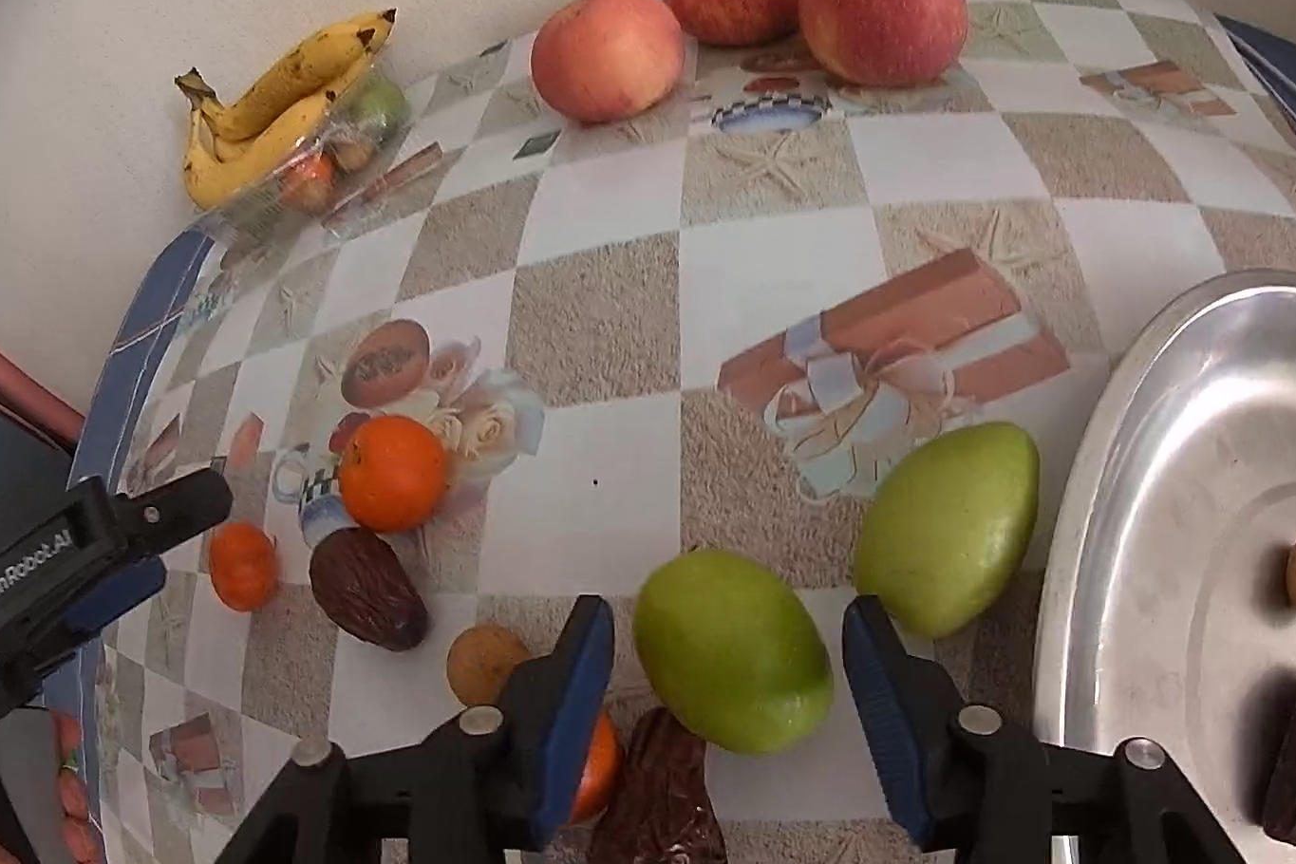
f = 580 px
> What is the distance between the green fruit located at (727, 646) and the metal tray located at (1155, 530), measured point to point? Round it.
roughly 12 cm
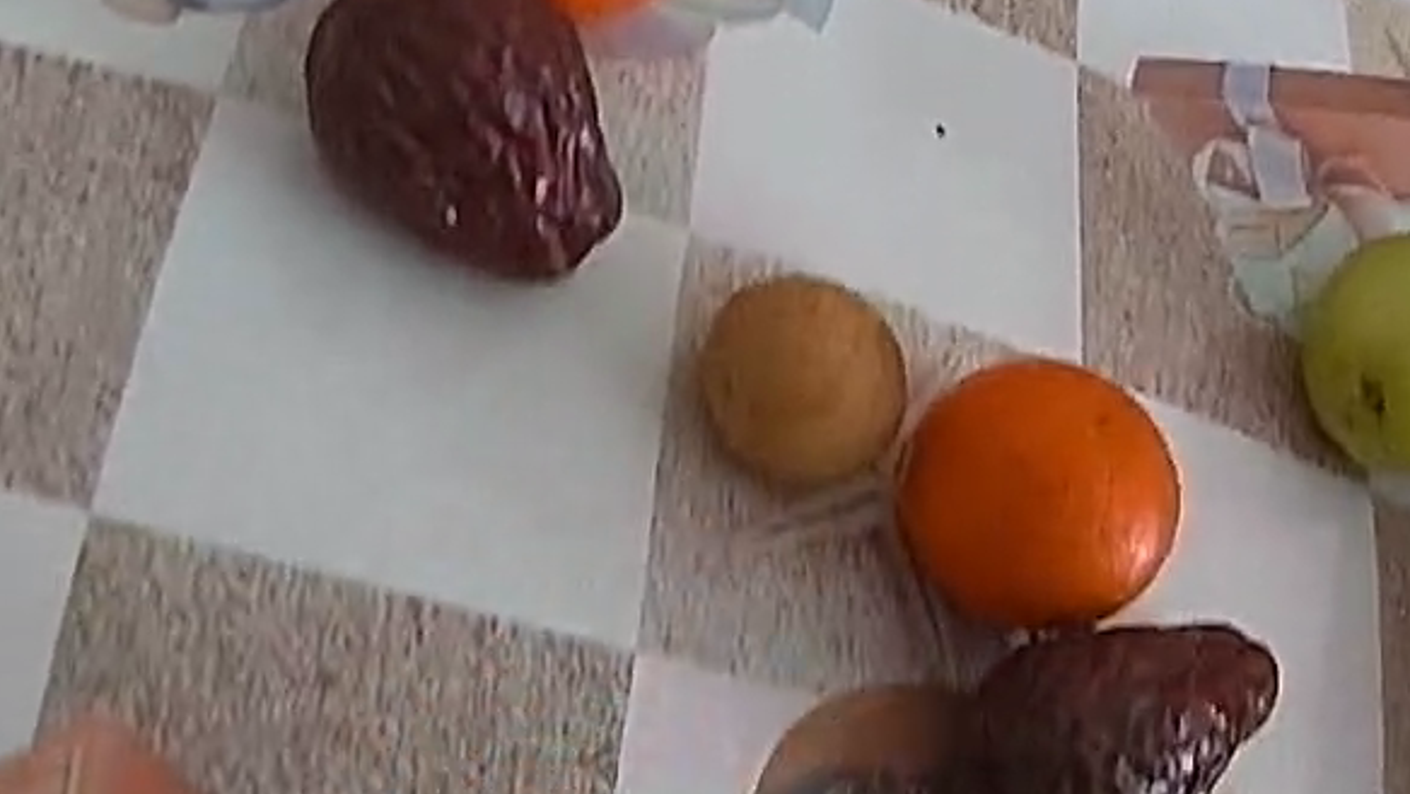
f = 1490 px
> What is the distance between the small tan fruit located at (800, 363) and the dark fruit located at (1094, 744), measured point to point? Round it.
roughly 6 cm
